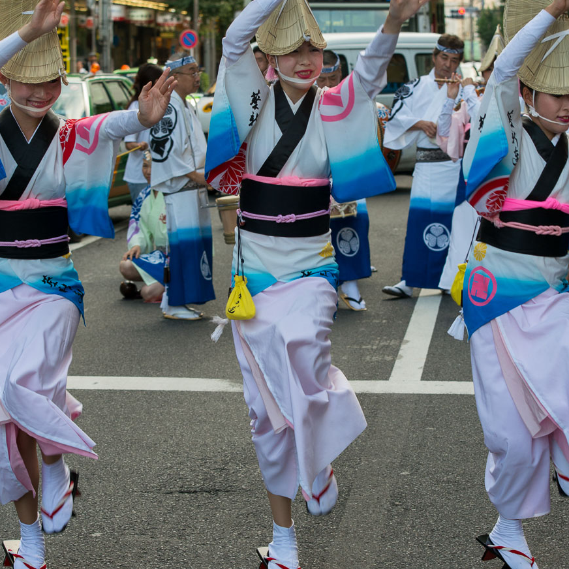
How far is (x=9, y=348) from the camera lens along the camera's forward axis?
400 centimetres

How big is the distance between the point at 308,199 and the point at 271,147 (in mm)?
236

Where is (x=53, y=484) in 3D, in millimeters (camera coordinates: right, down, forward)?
(-844, 732, 4110)

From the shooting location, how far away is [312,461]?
3.95 meters

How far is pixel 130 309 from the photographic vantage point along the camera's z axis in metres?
9.07

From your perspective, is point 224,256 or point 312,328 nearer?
point 312,328

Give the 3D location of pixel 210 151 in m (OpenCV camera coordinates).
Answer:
(-0.27, -0.49, 4.09)

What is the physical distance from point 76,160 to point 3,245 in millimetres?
422

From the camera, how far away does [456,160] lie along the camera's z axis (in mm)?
9025

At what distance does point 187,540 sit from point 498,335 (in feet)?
4.74

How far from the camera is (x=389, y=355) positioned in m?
7.34

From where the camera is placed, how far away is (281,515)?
4005mm

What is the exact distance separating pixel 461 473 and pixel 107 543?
165 centimetres

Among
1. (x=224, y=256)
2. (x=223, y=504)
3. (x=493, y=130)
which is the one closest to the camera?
(x=493, y=130)

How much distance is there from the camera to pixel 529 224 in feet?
13.4

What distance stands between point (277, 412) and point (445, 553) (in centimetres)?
85

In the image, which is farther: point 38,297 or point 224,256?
point 224,256

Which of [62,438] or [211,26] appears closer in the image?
[62,438]

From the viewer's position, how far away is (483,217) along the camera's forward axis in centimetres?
424

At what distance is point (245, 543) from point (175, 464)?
1024 millimetres

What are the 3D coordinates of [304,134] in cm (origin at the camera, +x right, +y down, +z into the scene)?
(7, -55, 409)

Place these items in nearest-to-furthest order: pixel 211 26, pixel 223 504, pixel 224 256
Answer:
pixel 223 504
pixel 224 256
pixel 211 26

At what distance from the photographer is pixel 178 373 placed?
698cm
